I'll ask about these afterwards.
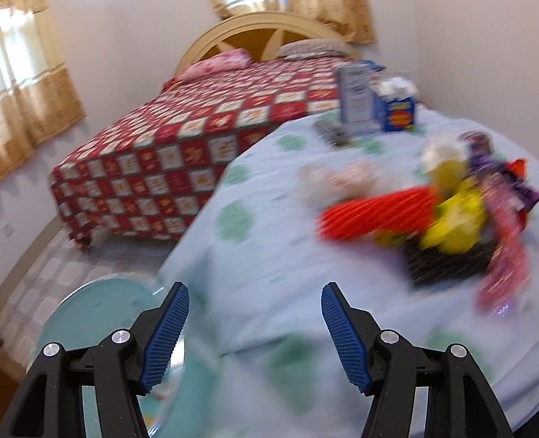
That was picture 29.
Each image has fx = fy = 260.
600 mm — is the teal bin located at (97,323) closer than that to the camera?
Yes
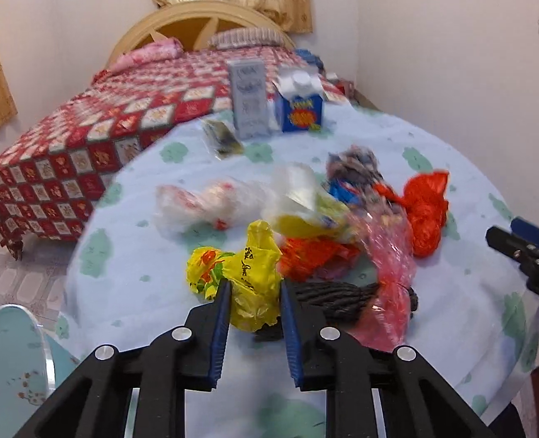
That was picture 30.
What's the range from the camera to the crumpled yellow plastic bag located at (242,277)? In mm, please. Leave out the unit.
116
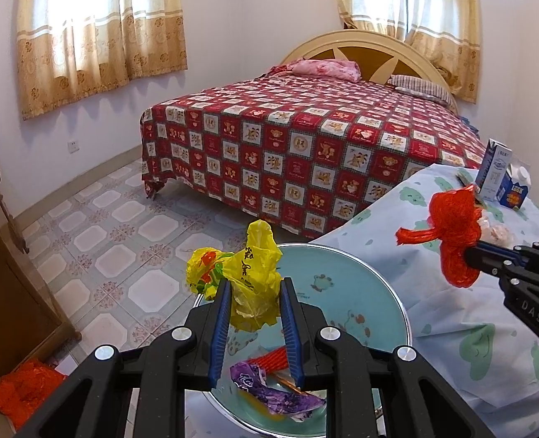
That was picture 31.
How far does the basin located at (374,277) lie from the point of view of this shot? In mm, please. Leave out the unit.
275
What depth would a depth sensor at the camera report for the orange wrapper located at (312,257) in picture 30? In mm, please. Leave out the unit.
196
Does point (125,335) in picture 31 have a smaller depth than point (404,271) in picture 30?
No
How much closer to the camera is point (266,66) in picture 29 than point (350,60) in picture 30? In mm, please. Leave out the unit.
349
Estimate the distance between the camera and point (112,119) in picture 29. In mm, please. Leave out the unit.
2248
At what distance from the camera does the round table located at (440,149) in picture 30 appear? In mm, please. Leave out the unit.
368
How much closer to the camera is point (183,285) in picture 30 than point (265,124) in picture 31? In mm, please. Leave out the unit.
650
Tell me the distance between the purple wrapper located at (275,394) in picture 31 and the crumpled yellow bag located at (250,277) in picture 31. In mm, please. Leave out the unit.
291
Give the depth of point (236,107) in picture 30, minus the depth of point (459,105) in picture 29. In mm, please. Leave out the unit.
-1045
